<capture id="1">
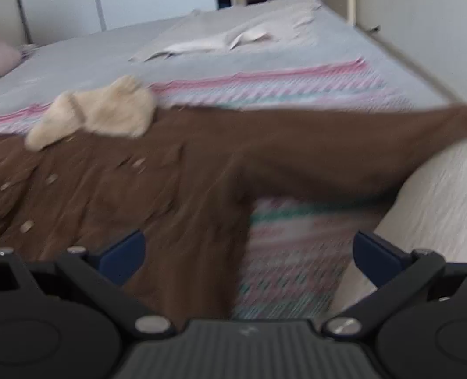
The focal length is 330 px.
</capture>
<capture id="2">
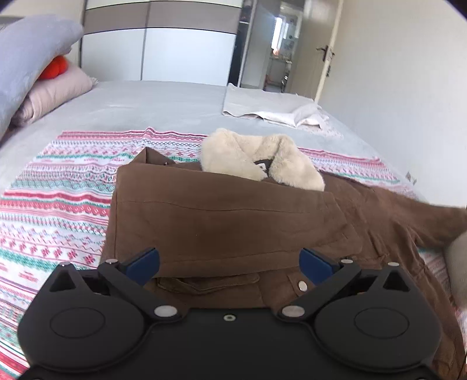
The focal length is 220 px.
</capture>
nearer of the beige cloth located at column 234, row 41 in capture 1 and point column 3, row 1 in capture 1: The beige cloth located at column 234, row 41 in capture 1.
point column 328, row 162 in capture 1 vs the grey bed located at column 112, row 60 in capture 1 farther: The grey bed located at column 112, row 60 in capture 1.
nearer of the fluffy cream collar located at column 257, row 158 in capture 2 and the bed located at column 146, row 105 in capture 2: The fluffy cream collar.
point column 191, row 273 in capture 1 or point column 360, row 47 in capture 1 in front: Point column 191, row 273 in capture 1.
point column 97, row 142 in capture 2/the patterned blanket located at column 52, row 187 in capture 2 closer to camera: The patterned blanket located at column 52, row 187 in capture 2.
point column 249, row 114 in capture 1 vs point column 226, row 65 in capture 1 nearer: Point column 249, row 114 in capture 1.
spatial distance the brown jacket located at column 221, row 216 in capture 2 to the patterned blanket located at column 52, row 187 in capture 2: 330 millimeters.
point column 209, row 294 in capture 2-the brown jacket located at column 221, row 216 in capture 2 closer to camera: Point column 209, row 294 in capture 2.
